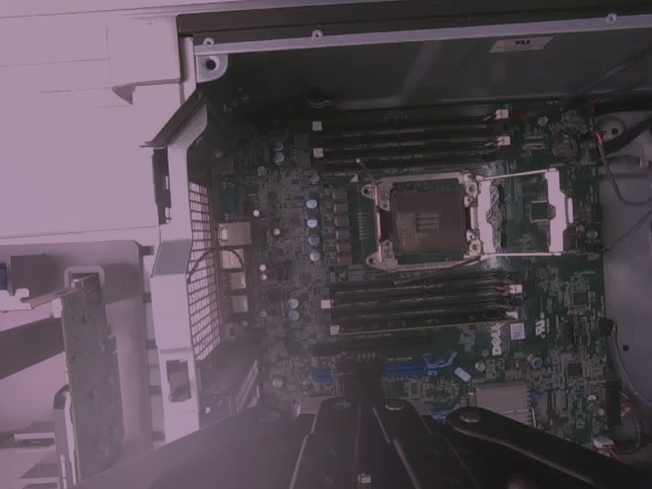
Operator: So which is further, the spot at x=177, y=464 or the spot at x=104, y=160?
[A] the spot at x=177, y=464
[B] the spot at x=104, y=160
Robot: [B] the spot at x=104, y=160
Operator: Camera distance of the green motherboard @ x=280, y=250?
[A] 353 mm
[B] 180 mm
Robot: [A] 353 mm
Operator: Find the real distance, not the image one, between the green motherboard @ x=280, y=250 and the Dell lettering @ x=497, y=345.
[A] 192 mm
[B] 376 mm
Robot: [A] 192 mm
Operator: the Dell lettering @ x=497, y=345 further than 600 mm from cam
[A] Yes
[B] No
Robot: [B] No
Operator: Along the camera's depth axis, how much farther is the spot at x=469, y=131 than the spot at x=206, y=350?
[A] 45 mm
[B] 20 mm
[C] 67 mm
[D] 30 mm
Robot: [C] 67 mm
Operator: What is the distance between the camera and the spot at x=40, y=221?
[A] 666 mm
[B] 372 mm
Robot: [B] 372 mm
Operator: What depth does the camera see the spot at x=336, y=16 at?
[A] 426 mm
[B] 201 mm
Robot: [B] 201 mm
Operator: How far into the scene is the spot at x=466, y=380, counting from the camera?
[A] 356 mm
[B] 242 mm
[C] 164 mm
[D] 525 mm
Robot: [A] 356 mm
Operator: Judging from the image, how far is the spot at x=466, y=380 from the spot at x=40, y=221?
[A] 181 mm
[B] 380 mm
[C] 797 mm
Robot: [B] 380 mm
